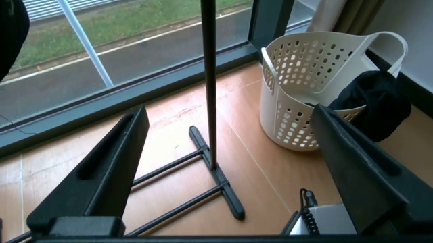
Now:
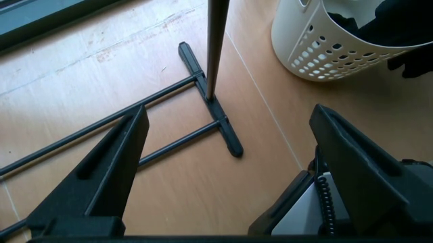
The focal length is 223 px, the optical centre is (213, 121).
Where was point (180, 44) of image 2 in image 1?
[190, 127]
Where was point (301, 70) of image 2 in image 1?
[285, 140]
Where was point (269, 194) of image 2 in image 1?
out of view
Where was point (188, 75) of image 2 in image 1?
[196, 149]
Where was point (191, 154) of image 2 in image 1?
[200, 217]
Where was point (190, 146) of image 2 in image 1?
[199, 209]
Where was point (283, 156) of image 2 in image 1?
[280, 216]
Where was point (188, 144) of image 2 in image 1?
[198, 207]
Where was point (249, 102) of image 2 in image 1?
[247, 170]
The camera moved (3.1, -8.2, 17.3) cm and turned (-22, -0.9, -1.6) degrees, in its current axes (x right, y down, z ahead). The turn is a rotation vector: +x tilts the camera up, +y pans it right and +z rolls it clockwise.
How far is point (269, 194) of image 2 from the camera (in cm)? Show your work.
In image 1: out of view, so can't triangulate
Depth ≈ 66.3 cm
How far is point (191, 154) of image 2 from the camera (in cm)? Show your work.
In image 1: (200, 217)
Lens distortion: small
With the camera's turn undone = (200, 217) rotated by (22, 0.9, 1.6) degrees = (203, 126)
Shift in y = 126 - 154 = -28 px
Pixels from centre = 126 - 121 = 5 px
Depth = (focal length * move down - pixels from centre * move ahead) / shift = (223 * (-8.2) - 5 * 17.3) / (-28) = (-1828.6 - 86.5) / (-28) = -1915.1 / (-28) = 68.4 cm
